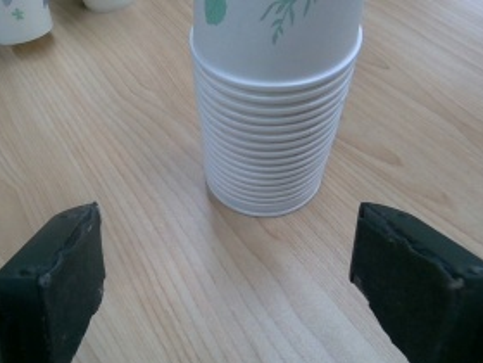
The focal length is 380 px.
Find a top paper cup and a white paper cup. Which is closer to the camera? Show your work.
Top paper cup: at (268, 40), depth ≈ 13.0 cm
White paper cup: at (16, 19), depth ≈ 29.9 cm
Compare the depths: 13.0 < 29.9
Closer to the camera: top paper cup
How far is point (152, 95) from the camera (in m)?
0.287
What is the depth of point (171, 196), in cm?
23.4
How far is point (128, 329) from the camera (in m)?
0.192
